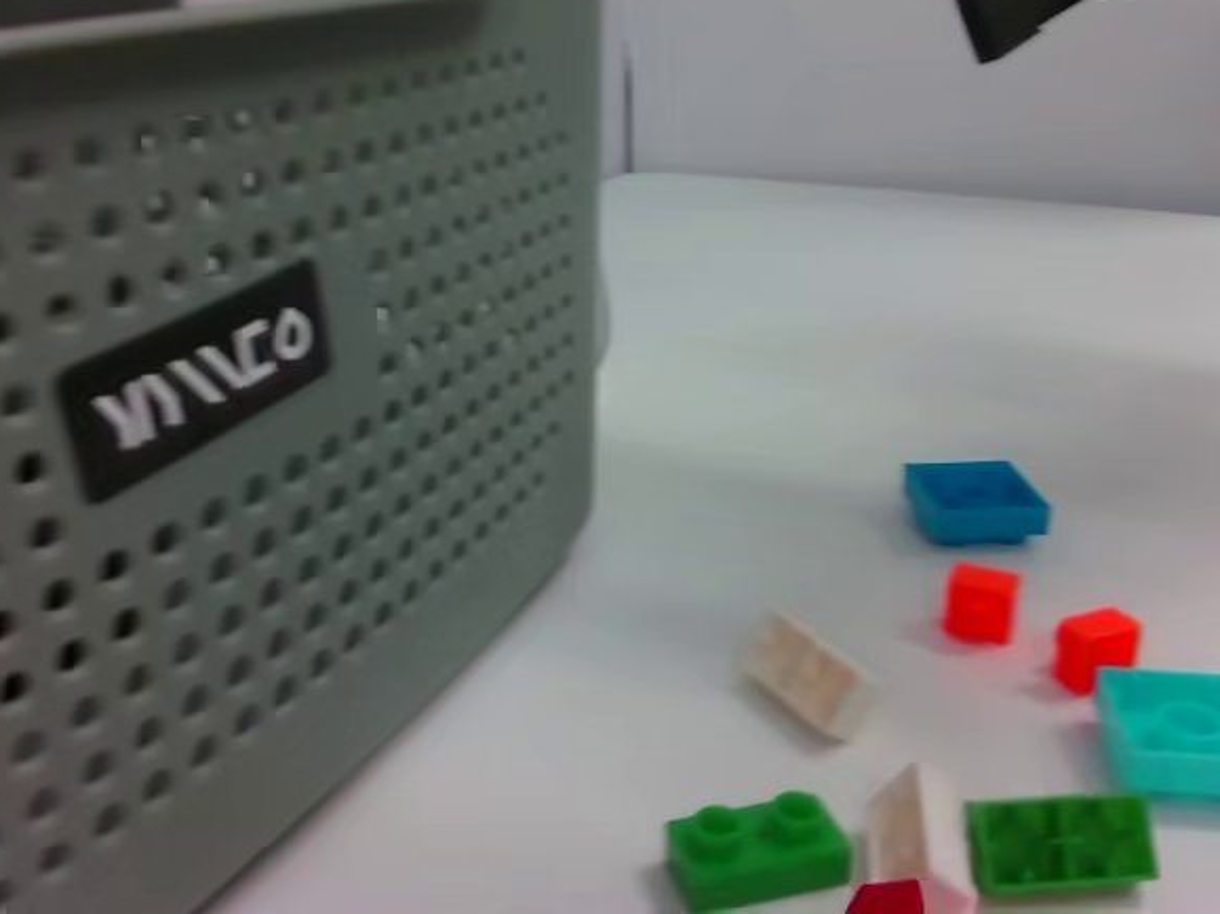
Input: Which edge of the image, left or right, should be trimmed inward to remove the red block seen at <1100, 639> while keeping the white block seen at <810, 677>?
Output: right
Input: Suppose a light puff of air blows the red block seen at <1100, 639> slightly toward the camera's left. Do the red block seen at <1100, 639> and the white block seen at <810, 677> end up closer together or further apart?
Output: closer together
